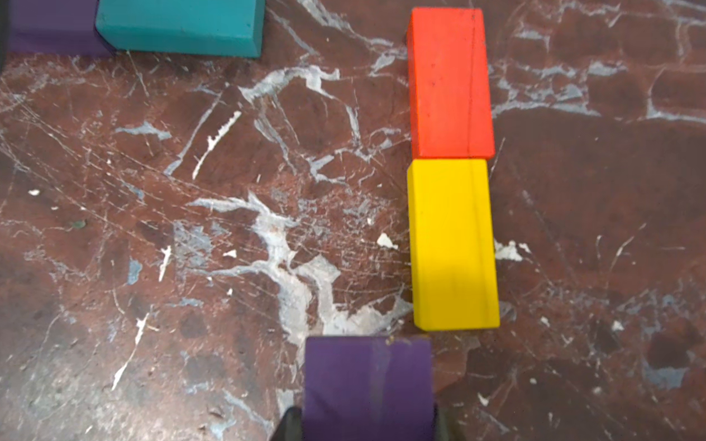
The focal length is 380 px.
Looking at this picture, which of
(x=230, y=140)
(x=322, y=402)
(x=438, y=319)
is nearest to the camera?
(x=322, y=402)

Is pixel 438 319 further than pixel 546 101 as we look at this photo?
No

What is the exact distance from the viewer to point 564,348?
0.148m

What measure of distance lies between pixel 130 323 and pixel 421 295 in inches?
4.31

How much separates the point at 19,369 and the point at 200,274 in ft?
0.230

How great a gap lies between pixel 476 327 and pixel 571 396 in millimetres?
51

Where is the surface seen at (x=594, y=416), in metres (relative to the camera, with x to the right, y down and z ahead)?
(0.094, 0.071, 0.145)

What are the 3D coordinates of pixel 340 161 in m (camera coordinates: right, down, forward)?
(-0.005, -0.023, 0.157)

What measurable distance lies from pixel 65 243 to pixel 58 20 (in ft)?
0.262

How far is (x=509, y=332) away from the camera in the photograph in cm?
14.9

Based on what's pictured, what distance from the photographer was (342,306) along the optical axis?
149 millimetres

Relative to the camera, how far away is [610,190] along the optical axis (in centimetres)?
15.8

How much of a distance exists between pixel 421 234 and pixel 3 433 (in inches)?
6.43

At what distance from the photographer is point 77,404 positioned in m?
0.142

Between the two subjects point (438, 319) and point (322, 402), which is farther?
point (438, 319)

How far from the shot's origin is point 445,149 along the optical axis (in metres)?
0.143

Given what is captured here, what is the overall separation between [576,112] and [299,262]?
0.442ft

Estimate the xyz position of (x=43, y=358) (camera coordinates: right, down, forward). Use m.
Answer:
(-0.113, 0.047, 0.144)

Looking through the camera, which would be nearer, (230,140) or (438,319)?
(438,319)

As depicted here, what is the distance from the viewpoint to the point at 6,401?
0.142 m

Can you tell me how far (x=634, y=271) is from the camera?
153mm

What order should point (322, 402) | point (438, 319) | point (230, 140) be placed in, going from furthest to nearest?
point (230, 140), point (438, 319), point (322, 402)

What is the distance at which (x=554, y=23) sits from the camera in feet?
0.551
